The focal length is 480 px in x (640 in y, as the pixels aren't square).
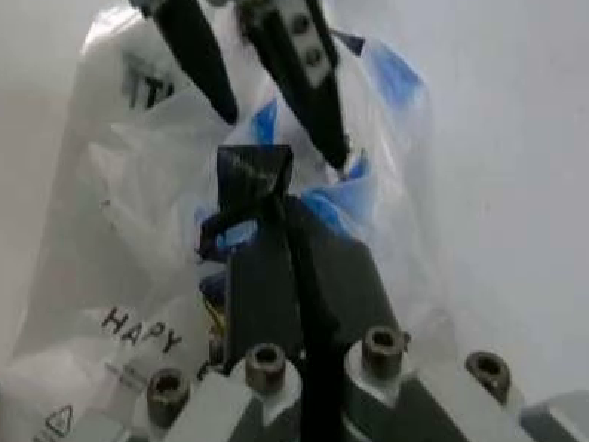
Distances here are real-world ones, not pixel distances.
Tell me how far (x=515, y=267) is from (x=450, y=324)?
6.9cm

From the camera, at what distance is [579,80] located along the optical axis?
44.4cm

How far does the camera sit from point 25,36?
20.17 inches

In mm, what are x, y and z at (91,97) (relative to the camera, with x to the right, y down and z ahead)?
(-204, -93, 465)

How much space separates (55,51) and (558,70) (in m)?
0.497

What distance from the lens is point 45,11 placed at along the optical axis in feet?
1.665

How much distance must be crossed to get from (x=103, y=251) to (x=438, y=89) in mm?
347

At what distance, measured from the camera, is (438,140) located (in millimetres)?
461

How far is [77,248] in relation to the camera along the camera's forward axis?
1.573 feet

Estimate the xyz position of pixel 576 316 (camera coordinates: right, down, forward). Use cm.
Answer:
(24.7, 6.4, 45.5)

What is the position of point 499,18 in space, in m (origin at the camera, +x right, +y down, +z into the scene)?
(0.179, -0.134, 0.449)

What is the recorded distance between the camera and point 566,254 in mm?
453

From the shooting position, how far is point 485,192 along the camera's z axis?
1.504ft

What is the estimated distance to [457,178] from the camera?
0.461 metres

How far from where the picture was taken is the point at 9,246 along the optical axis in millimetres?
530

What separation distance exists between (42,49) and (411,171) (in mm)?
405

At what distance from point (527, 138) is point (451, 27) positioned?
100 millimetres

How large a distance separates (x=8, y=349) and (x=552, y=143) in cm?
59.6
